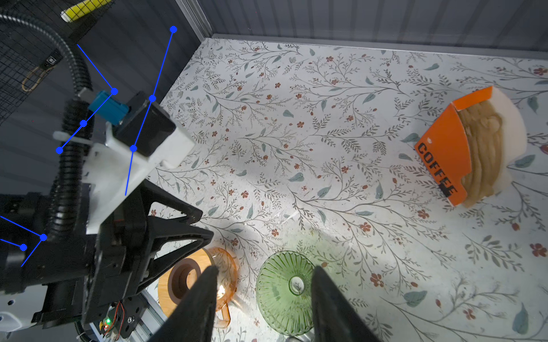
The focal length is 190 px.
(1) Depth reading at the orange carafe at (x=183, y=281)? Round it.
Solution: About 32 centimetres
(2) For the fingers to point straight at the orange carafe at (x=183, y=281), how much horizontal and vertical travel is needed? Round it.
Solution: 13 centimetres to the left, 21 centimetres down
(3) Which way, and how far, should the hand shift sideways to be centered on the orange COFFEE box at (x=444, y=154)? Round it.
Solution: 27 centimetres to the right
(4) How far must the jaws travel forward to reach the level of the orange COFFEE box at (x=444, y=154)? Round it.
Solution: About 20 centimetres
